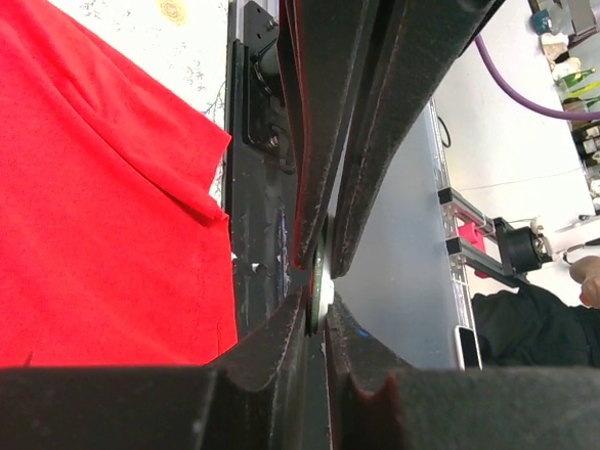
> How far forward, along the gripper's axis, is the red cloth at pixel (117, 256) from the tips of the jaws?
A) 3 inches
B) 2 inches
A
> What's the horizontal offset of the red cloth at pixel (117, 256) from the tool tip in this view?
A) 5 inches to the left
B) 5 inches to the right
A
